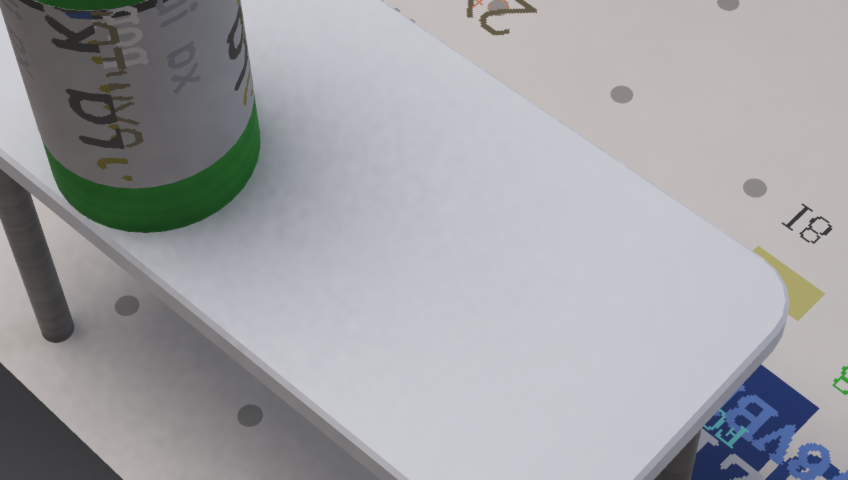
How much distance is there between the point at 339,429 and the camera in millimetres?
337

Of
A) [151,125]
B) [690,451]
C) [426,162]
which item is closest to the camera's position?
[151,125]

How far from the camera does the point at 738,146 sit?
0.494 meters

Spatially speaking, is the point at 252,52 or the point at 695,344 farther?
the point at 252,52

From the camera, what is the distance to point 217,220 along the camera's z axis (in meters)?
0.363

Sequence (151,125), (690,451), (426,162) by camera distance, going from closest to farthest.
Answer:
(151,125) → (426,162) → (690,451)

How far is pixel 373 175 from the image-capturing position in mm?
369

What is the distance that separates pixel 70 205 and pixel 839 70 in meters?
0.237

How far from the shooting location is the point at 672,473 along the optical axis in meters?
0.418

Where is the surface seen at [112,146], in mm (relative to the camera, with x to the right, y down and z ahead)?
(-58, -17, 339)

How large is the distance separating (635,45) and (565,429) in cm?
20.3

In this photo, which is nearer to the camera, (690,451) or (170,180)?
(170,180)

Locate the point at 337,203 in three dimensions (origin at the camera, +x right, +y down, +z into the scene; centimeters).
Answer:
(-1.7, -0.7, 36.5)

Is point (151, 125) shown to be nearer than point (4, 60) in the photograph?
Yes

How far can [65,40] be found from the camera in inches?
12.42

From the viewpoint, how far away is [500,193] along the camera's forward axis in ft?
1.200

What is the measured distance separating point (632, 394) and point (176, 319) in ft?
0.534

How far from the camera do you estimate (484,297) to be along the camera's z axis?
0.352 m

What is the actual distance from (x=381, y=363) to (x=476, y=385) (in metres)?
0.018

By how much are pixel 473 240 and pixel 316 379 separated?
43 mm

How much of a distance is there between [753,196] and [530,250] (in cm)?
14.3

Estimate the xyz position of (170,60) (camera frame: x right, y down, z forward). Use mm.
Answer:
(-45, -32, 323)

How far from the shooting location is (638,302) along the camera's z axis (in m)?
0.350
